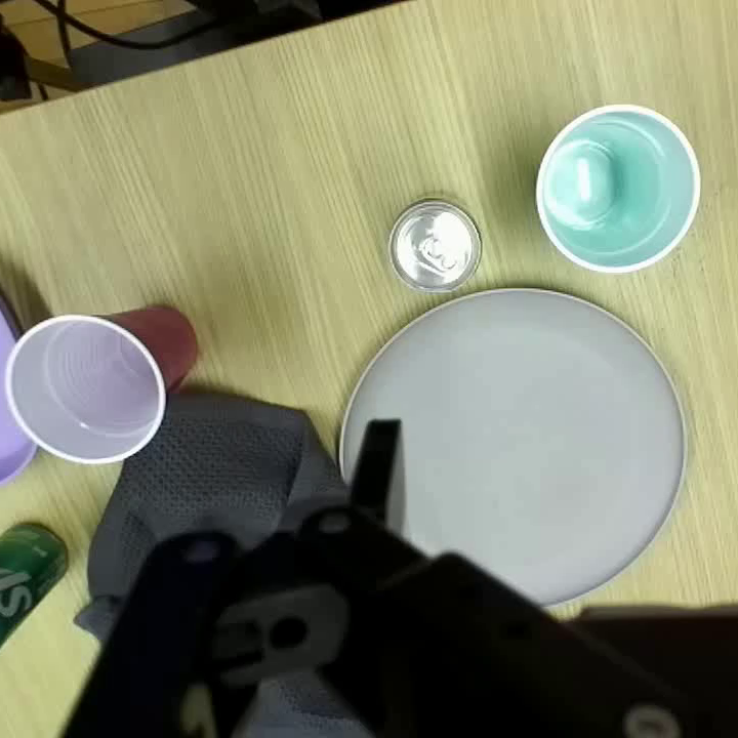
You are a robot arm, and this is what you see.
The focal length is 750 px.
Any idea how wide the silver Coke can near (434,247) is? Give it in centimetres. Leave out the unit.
5.5
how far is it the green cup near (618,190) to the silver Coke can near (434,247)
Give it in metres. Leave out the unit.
0.169
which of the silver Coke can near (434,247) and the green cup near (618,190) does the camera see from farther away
green cup
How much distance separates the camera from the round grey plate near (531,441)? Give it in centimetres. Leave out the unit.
58.5
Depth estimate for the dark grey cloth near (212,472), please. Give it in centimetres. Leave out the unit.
55.0
